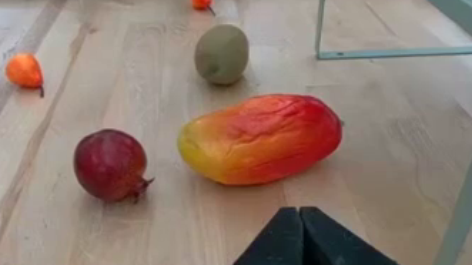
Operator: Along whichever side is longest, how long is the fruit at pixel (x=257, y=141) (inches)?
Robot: About 4.5 inches
